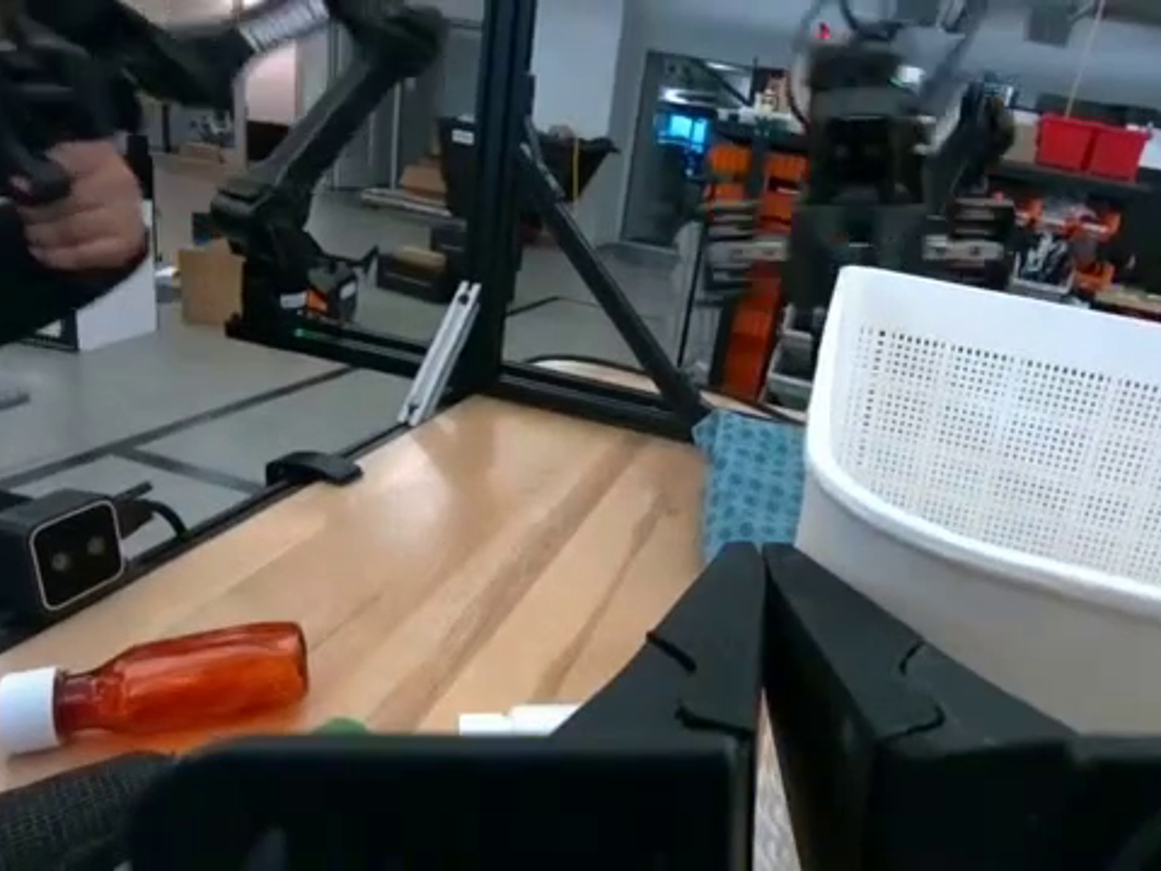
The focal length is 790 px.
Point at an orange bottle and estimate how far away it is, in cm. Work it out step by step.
Position in the image: (204, 678)
Endpoints: (143, 645), (158, 731)
Apparent span = √((158 − 143)² + (731 − 645)²) = 87 px
Actual span ≈ 3.5 cm
Distance from the camera = focal length × actual span / apparent span = 790 × 3.5 / 87 = 31.8 cm
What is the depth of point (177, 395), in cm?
280.5
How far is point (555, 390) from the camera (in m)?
0.768
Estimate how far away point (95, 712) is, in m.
0.303
